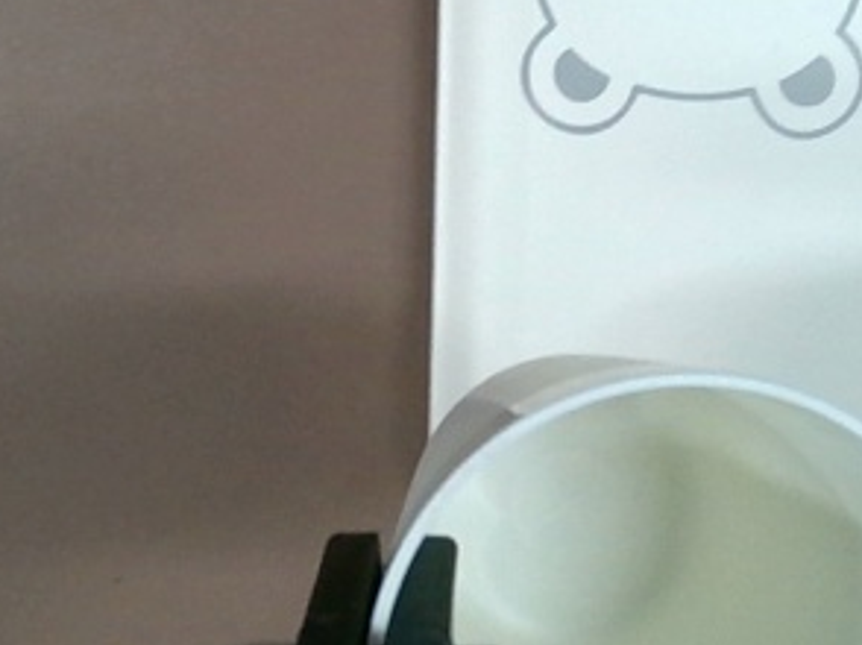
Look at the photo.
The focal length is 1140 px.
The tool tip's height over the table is 15.6 cm.
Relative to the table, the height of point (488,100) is 0.0 cm.
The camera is 31.3 cm above the table.
